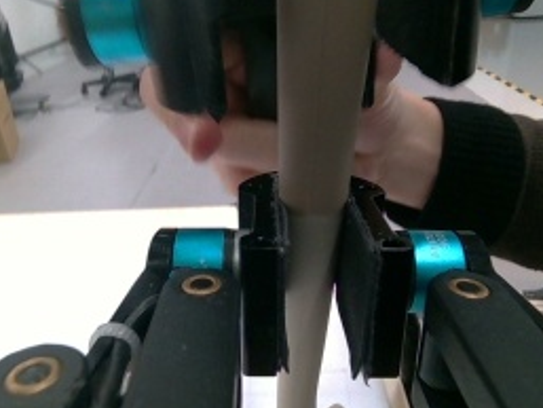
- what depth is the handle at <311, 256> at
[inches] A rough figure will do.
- 4 in from the camera.
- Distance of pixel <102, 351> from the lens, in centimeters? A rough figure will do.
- Depth: 6 cm.
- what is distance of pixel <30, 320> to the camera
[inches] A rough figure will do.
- It's about 16 in away.
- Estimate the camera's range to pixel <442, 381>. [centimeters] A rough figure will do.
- It's about 8 cm away.
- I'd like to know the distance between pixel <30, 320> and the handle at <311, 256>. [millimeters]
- Around 397 mm, point to point.
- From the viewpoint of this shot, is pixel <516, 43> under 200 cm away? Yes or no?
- no
